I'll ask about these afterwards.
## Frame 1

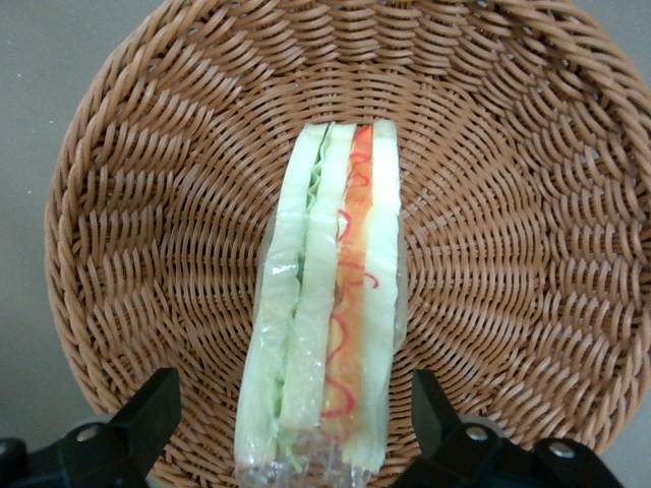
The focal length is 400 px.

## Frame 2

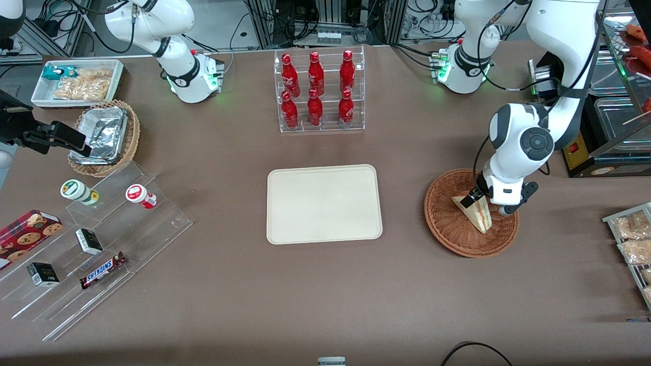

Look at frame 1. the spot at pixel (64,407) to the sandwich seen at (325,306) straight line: 23 centimeters
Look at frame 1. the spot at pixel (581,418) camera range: 19 centimeters
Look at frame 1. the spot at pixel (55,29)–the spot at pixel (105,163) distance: 10 centimeters
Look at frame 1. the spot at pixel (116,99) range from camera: 17 centimeters
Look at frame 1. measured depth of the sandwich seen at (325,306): 14 centimeters
